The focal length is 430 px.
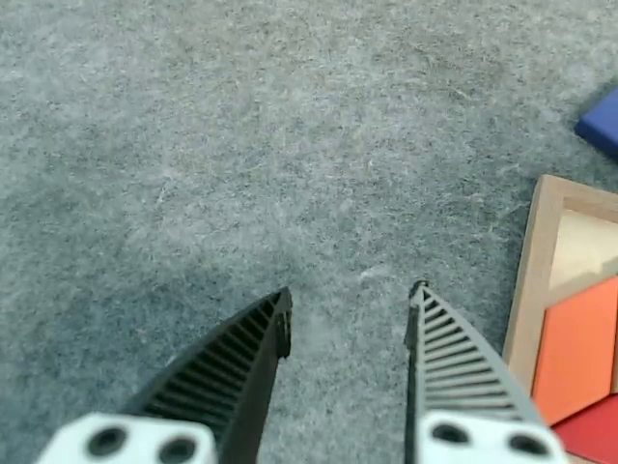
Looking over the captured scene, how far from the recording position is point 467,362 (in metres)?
0.093

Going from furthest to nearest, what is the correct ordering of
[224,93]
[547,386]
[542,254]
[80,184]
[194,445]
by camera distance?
[224,93], [80,184], [542,254], [547,386], [194,445]

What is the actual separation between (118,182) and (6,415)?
10.5 cm

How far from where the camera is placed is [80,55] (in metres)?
0.240

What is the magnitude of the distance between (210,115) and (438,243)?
12.9cm

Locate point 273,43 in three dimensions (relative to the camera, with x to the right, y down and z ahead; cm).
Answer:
(-2.0, -10.4, 24.5)

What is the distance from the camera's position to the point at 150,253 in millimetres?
192

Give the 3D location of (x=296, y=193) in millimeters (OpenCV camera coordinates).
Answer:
(-6, -17, 204)

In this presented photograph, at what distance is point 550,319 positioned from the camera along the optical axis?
0.169 m

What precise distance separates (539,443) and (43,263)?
7.60 inches

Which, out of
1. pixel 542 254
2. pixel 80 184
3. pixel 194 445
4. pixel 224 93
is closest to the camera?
pixel 194 445

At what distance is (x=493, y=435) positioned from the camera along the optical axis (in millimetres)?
74

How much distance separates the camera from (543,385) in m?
0.158

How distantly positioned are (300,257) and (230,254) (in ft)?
0.102

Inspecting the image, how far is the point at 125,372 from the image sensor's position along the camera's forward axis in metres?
0.170

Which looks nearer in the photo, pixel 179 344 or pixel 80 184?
pixel 179 344

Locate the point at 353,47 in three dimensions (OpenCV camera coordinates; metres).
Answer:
(0.025, -0.102, 0.244)

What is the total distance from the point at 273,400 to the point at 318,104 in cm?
14.4

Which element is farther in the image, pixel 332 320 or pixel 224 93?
pixel 224 93

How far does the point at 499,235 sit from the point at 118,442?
0.170 m

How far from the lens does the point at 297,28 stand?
0.249 metres

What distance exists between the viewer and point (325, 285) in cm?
18.4

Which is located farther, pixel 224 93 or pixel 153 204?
pixel 224 93
